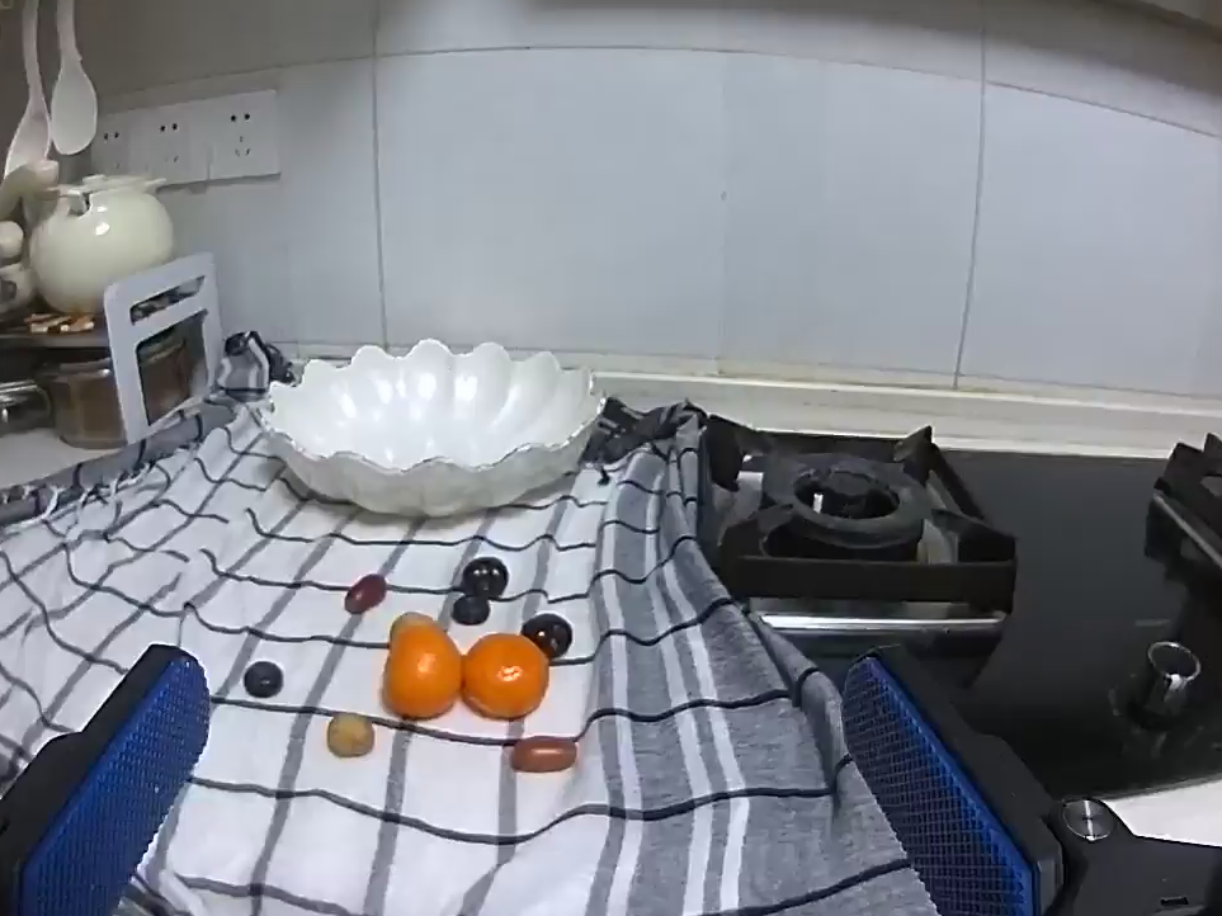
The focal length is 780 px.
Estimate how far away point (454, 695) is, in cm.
36.9
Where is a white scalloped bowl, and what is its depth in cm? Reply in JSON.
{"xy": [425, 434], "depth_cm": 70.7}
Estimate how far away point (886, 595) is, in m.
0.415
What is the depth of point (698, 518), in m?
0.493
